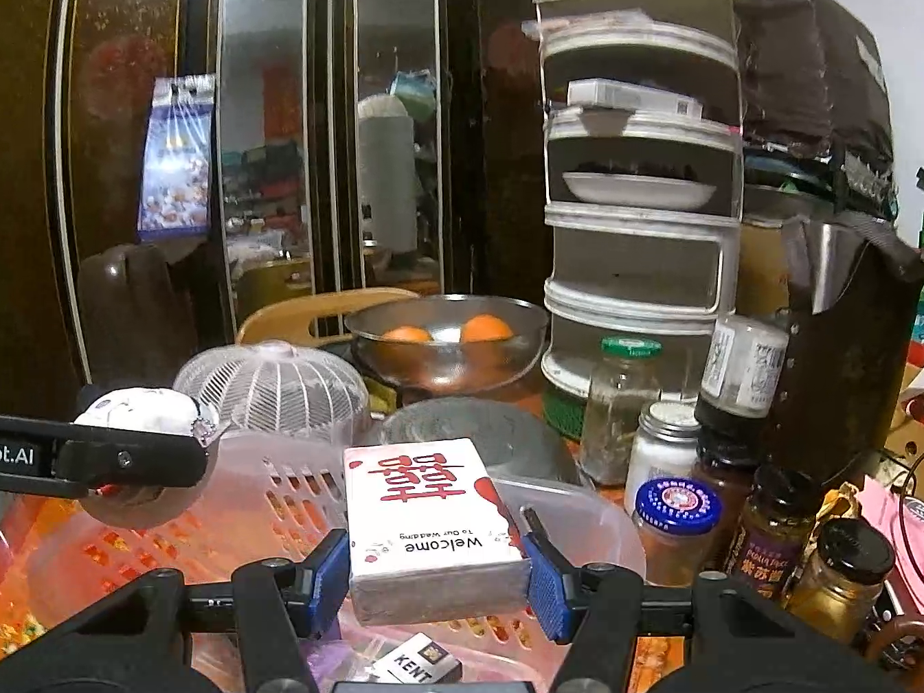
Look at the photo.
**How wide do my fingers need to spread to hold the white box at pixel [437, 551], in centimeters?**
Somewhere near 4.3 centimeters.

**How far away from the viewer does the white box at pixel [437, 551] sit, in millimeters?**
Looks like 122 millimeters.

